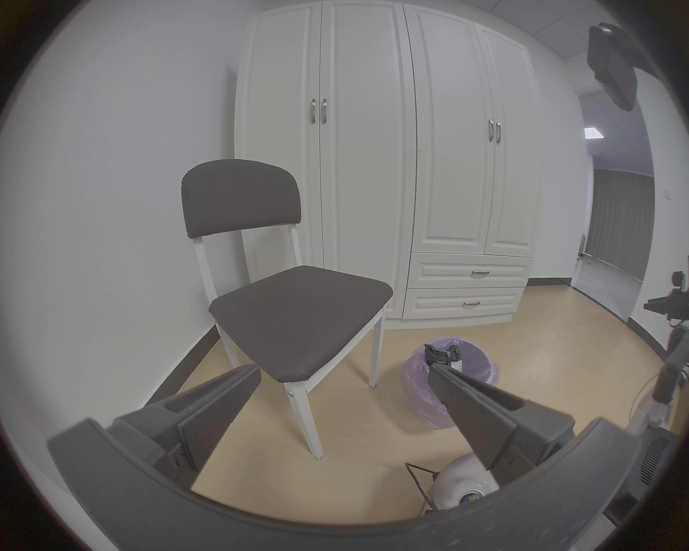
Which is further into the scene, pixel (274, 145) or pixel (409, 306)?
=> pixel (409, 306)
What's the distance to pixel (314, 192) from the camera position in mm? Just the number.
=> 735
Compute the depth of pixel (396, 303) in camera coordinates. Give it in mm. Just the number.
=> 922
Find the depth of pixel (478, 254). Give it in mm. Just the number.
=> 801
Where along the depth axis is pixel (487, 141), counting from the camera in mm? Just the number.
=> 593
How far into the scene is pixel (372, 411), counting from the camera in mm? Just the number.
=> 562
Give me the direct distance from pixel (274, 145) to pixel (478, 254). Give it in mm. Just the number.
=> 1071
